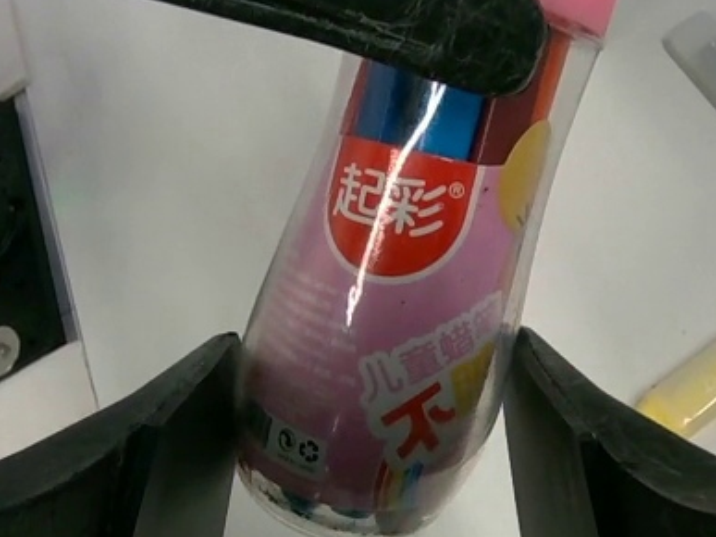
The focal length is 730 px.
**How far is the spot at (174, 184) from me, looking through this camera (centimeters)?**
It's roughly 43.9 cm from the lens.

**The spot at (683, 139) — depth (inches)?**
The camera is 13.2 in from the spot at (683, 139).

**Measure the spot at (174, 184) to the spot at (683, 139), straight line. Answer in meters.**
The distance is about 0.282 m.

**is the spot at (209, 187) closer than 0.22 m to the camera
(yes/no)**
no

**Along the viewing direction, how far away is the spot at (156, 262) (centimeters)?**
It's roughly 42.4 cm from the lens.

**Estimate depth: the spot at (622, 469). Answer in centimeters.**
It's about 7.7 cm away.

